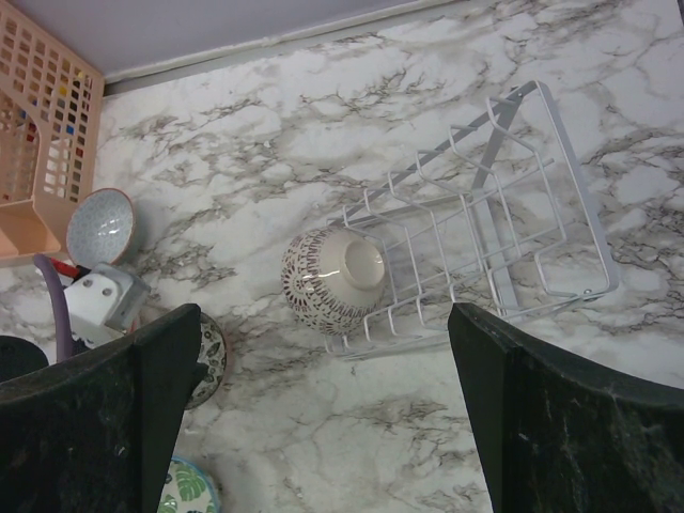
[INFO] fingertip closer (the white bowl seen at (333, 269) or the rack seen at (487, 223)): the white bowl
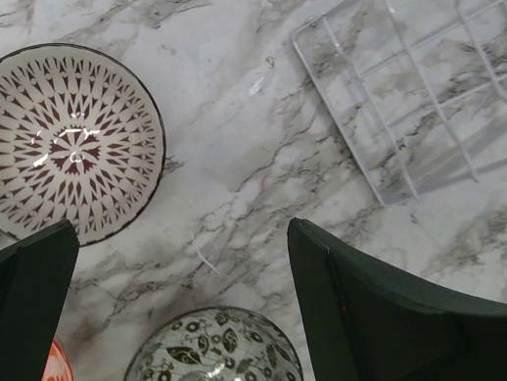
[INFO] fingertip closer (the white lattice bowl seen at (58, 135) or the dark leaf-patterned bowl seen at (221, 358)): the white lattice bowl
